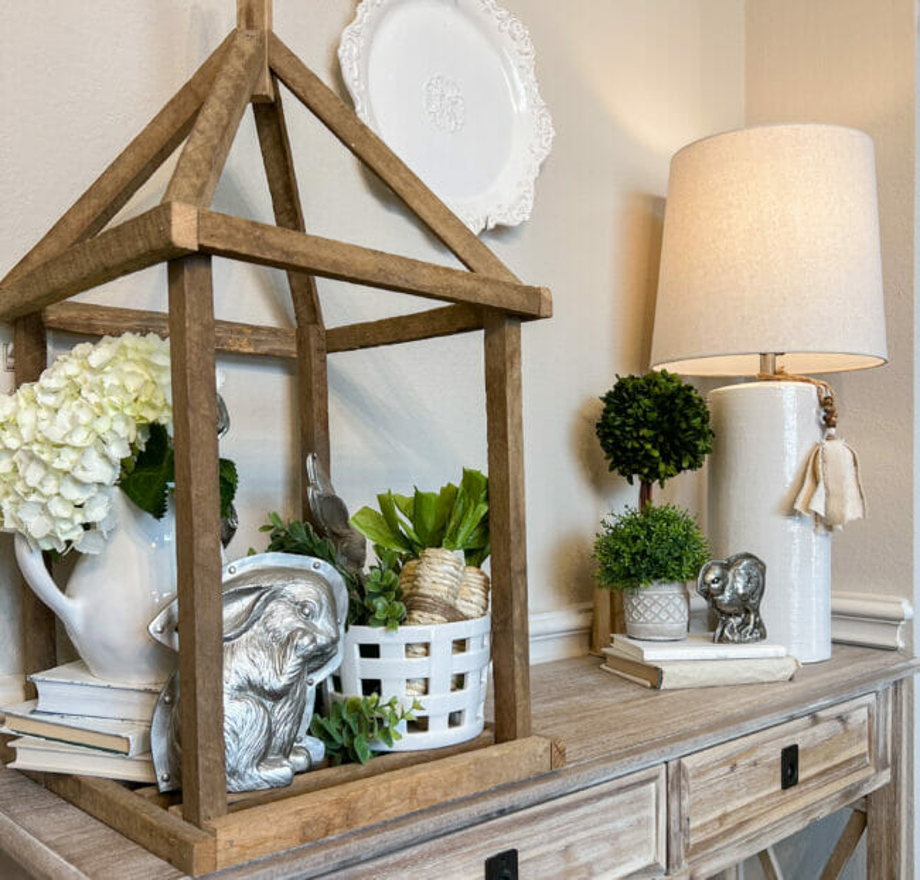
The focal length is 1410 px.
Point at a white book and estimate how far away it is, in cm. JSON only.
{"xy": [692, 650], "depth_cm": 164.3}
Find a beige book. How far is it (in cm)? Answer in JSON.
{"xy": [701, 671], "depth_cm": 162.9}
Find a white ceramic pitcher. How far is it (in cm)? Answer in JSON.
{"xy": [115, 594], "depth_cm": 125.4}
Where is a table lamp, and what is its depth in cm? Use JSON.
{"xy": [770, 316], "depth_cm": 174.9}
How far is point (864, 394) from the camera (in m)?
1.992
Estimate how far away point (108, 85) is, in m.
1.452
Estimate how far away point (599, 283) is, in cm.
194.0
